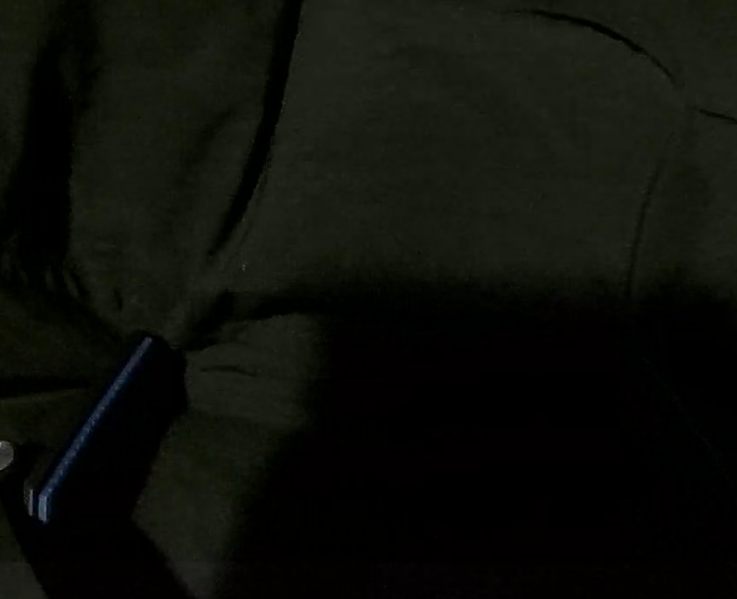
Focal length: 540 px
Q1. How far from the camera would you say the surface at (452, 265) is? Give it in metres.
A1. About 0.146 meters.

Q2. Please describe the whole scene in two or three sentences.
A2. The view is very dim and mostly filled with dark green cloth that has folds and seams, probably a garment. At the lower left there is a dark object with a blue edge, and the cloth bunches up next to it. Much of the lower right is almost completely black.

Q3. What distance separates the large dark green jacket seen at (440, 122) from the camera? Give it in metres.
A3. I'd estimate 0.144 meters.

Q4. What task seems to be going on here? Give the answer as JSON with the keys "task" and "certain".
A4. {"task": "gripping or handling a piece of cloth", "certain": false}

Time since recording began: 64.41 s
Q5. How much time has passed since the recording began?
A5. 64.41 seconds have passed since the recording began.

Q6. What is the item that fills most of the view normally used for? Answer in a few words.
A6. Most likely wearing as clothing.

